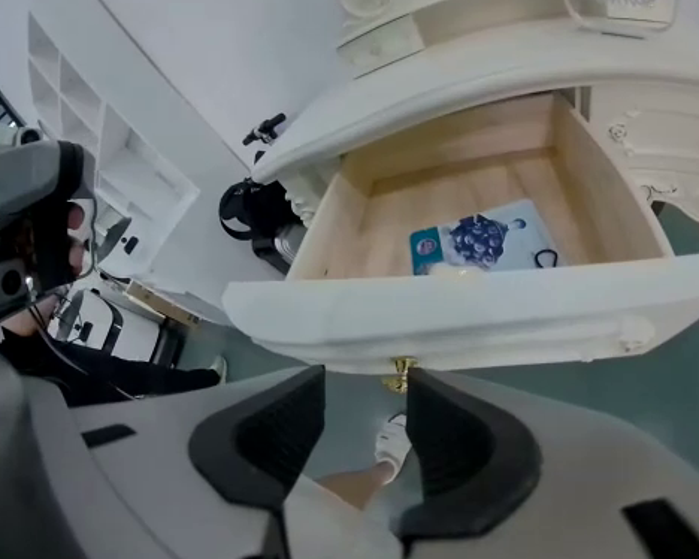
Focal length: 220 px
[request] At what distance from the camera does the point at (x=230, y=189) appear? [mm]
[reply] 700mm
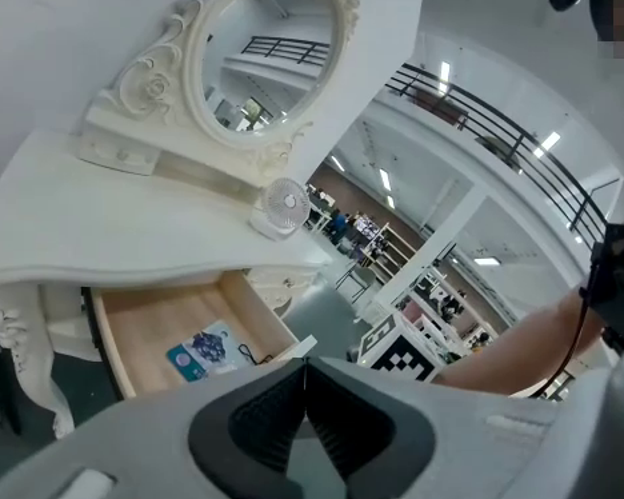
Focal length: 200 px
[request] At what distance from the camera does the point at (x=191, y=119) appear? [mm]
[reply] 463mm
